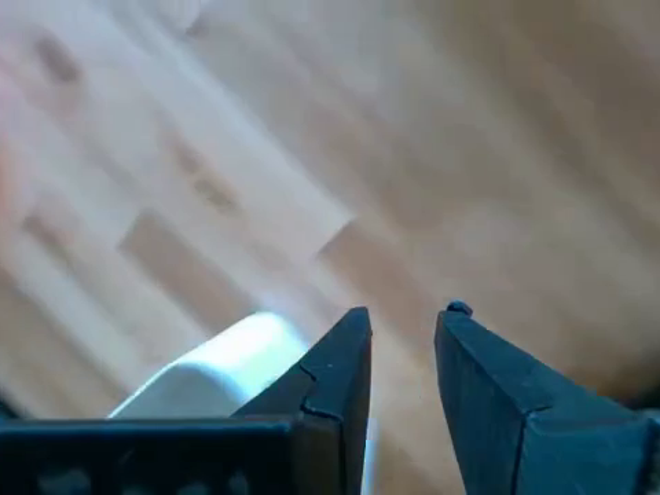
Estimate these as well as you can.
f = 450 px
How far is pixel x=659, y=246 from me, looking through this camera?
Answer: 22.3 centimetres.
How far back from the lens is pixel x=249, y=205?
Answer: 28.2 centimetres.
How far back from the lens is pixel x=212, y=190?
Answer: 28.6 centimetres.
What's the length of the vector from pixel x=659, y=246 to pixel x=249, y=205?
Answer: 23.3 centimetres.
